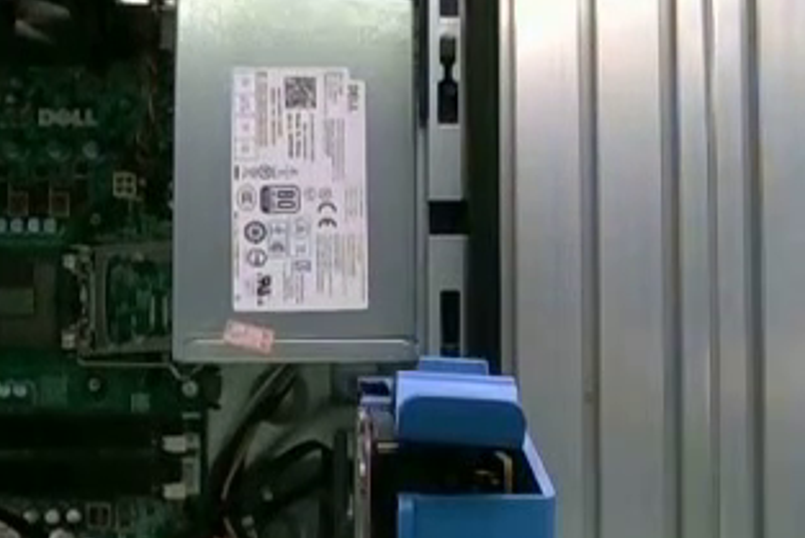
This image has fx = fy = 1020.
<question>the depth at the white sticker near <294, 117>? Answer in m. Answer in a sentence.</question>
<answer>The depth is 0.323 m.</answer>
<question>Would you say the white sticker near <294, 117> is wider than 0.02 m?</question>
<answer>Yes.</answer>
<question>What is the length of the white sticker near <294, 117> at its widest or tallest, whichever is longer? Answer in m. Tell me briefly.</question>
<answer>0.076 m or so.</answer>
